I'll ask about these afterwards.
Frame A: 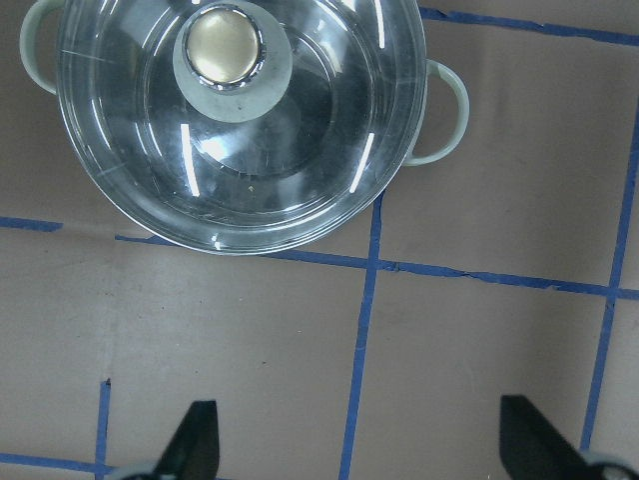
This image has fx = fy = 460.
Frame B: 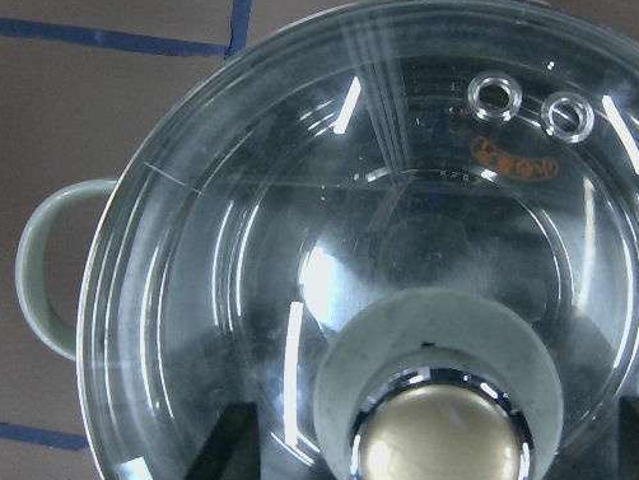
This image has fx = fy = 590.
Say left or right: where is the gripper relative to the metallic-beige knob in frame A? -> right
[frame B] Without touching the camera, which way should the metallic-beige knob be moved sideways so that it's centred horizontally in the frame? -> left
